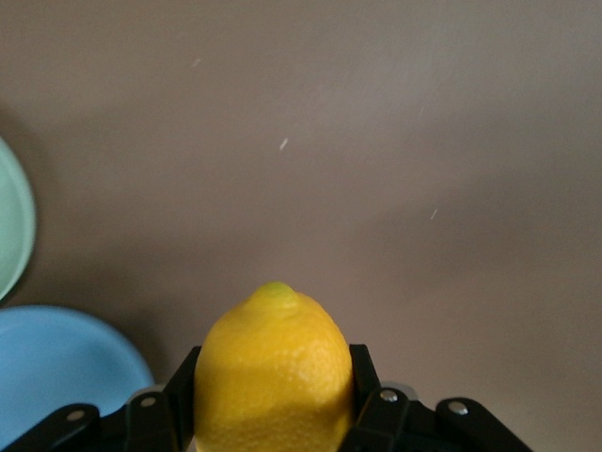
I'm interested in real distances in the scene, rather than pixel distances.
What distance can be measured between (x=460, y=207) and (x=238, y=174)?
0.21 meters

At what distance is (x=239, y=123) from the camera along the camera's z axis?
0.32 metres

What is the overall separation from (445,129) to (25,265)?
39.6 centimetres

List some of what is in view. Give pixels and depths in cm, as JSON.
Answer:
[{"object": "lemon", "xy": [276, 378], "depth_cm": 11.3}]

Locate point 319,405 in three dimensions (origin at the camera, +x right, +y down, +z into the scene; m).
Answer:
(0.005, 0.056, 0.115)

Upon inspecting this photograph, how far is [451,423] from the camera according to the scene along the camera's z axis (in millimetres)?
98

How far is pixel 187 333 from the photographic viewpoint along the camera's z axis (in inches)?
13.52

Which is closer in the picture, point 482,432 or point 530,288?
point 482,432

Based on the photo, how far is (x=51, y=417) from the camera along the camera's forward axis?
0.10m

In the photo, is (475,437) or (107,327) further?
(107,327)

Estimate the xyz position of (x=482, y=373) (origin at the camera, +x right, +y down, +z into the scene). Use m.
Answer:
(0.190, 0.155, 0.384)

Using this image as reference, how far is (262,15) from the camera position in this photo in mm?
309

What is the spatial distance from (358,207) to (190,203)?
0.15 meters

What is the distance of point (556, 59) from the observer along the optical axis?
13.41 inches

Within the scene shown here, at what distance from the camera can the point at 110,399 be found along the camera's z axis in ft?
1.11

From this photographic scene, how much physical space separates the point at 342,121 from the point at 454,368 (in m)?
0.28

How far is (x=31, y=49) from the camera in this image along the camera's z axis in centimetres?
29.3

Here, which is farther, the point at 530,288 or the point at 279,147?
the point at 530,288
